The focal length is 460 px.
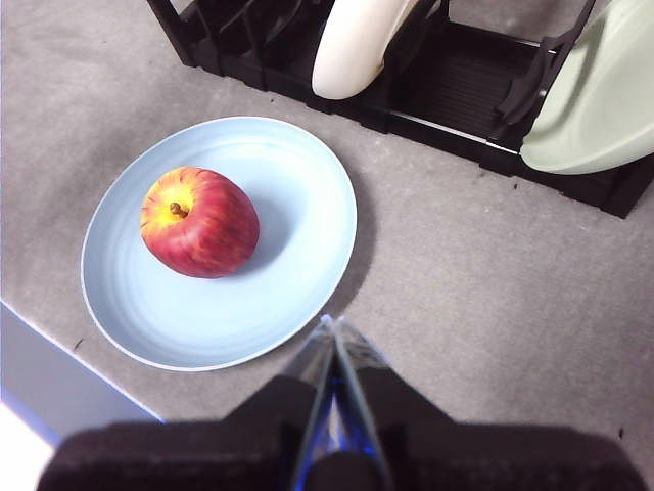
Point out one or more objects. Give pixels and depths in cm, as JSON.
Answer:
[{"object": "plate", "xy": [295, 225], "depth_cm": 34.0}]

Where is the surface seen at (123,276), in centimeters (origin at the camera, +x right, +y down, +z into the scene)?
(-15.4, 2.4, 33.7)

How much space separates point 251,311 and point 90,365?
11.8 cm

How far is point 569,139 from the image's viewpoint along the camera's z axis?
306 millimetres

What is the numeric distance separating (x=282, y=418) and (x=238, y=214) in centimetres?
22.0

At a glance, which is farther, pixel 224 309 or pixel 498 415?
pixel 224 309

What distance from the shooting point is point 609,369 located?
0.267 meters

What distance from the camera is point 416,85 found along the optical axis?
37.6 cm

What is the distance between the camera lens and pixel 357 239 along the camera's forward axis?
0.332 metres

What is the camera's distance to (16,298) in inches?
13.88

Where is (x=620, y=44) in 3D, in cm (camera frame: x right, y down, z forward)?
(19.9, -13.9, 32.1)

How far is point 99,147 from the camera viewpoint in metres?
0.411

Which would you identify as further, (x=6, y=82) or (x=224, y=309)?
(x=6, y=82)

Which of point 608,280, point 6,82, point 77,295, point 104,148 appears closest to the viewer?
point 608,280

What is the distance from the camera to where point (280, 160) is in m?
0.363

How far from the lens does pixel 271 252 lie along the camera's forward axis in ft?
1.091

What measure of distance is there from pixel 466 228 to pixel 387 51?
0.428ft

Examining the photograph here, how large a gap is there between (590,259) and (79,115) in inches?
17.54
